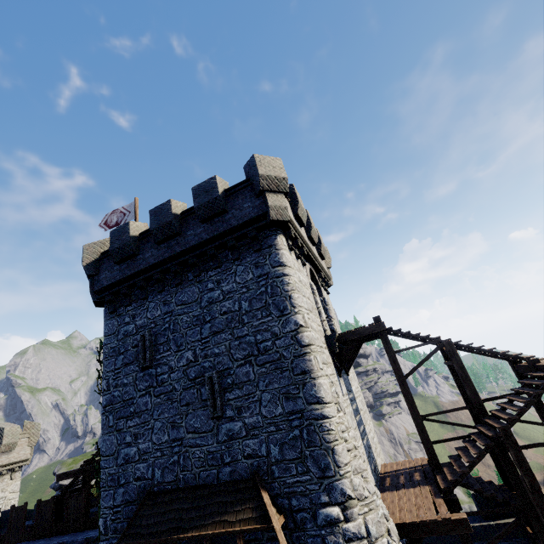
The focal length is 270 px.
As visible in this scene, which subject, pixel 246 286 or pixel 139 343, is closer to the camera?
pixel 246 286

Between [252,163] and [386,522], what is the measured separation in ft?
42.4

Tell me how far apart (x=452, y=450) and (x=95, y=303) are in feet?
338

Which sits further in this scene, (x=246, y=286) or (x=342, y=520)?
(x=246, y=286)

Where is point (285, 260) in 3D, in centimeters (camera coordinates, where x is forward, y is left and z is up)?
(1073, -52, 45)

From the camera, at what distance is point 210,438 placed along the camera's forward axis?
31.3 ft

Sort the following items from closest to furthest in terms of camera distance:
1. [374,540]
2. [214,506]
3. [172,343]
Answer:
[374,540] < [214,506] < [172,343]

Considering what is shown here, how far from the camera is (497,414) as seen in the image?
9.51m

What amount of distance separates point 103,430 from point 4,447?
777 inches

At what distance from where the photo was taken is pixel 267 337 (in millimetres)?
9898

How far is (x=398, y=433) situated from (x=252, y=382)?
90949 millimetres

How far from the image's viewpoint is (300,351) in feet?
30.5

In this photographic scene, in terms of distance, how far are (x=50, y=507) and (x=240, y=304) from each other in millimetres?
15486

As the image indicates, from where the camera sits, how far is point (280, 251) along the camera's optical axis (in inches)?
429

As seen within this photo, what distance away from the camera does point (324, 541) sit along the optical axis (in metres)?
7.34

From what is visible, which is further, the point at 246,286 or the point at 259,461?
the point at 246,286

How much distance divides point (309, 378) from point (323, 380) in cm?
49

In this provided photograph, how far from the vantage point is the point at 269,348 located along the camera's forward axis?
9.73 m

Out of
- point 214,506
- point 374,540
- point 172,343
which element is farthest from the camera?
point 172,343

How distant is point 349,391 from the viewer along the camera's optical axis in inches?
502

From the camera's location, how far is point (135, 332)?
487 inches

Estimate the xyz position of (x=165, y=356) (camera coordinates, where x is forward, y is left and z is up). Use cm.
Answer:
(1134, 445, -353)

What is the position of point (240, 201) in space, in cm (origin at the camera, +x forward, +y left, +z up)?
(1176, 134, 307)
